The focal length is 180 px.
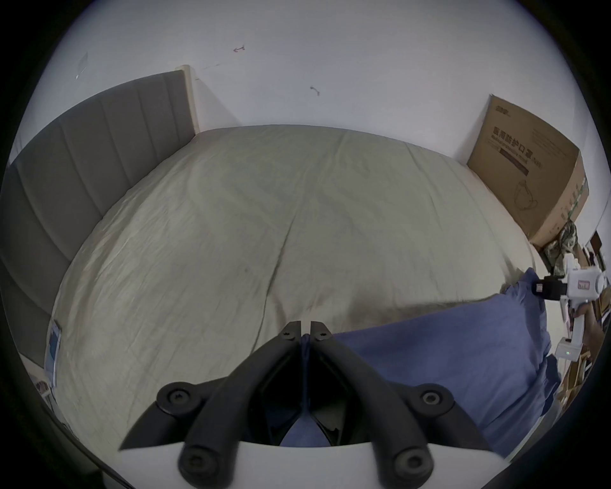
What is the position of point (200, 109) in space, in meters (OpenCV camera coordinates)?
(-0.552, -0.706, 0.660)

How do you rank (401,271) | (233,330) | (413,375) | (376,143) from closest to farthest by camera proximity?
(413,375), (233,330), (401,271), (376,143)

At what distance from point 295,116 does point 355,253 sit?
58.1 cm

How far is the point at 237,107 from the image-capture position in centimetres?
67.8

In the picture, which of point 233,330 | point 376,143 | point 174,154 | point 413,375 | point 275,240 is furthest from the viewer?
point 174,154

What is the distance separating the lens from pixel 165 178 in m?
0.369

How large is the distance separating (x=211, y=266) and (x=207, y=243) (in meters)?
0.041

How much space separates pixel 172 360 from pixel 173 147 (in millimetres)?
759

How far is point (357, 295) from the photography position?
0.194 metres

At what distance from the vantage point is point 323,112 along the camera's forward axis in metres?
0.553

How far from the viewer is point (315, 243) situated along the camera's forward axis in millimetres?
234

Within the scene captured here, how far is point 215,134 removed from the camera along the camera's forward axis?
1.634 feet

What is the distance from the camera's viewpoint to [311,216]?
25.8 cm

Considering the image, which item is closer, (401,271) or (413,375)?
(413,375)

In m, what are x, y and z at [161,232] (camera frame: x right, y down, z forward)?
(-0.263, -0.023, 0.261)

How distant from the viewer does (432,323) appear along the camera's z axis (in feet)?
0.475

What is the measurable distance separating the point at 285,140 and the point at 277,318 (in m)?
0.411

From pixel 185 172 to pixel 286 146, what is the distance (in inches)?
10.46

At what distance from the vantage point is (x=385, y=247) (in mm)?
225

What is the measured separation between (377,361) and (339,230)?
0.552ft

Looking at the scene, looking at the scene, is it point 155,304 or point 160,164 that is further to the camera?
point 160,164

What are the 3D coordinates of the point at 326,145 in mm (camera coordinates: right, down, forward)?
(48, -235, 381)

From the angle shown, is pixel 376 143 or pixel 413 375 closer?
pixel 413 375
